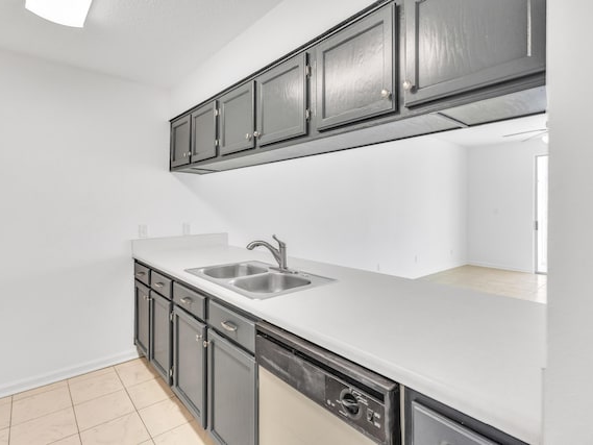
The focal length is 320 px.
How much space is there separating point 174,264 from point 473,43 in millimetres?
2005

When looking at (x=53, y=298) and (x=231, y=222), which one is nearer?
(x=53, y=298)

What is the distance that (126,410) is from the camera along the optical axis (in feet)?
6.74

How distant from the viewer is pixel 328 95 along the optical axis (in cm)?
145

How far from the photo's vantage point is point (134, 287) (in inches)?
108

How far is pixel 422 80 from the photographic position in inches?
44.0

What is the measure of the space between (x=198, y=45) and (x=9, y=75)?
137 centimetres

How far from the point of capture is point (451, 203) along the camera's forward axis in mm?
6220

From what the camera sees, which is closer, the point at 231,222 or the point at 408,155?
the point at 231,222

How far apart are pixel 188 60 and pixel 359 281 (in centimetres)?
200

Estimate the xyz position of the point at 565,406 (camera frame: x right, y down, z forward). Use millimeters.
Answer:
(361, 248, 445)

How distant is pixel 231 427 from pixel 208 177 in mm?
2199

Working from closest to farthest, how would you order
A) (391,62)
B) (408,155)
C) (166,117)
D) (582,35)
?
(582,35)
(391,62)
(166,117)
(408,155)

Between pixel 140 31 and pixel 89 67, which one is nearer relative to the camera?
pixel 140 31

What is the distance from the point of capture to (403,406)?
82cm

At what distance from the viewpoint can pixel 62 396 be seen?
2.21 metres

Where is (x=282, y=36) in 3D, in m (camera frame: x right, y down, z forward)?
(-0.07, -0.97, 1.69)

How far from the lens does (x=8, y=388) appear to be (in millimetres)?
2221

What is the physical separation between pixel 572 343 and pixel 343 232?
11.1 feet

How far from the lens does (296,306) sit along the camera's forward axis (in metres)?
1.27

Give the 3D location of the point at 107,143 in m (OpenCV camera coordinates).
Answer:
(-1.56, -0.65, 2.62)

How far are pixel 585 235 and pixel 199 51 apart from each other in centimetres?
240

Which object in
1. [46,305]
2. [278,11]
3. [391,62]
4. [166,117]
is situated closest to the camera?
[391,62]
